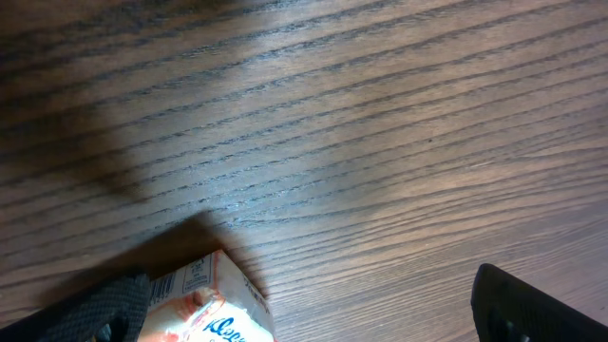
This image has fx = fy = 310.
fingertip aim correction toward the packet = Left: 0.03 metres / down: 0.02 metres
